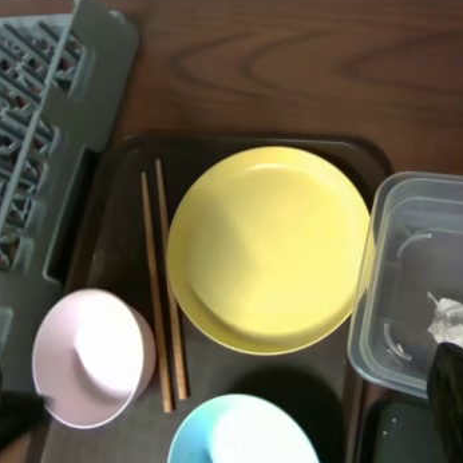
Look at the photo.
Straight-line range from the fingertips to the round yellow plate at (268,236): 31.2 cm.
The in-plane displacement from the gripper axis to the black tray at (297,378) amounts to 7.3 cm to the right and 19.9 cm down.
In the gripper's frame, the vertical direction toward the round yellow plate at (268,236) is down.
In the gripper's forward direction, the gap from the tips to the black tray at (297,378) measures 20.3 cm.
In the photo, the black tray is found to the right of the gripper.
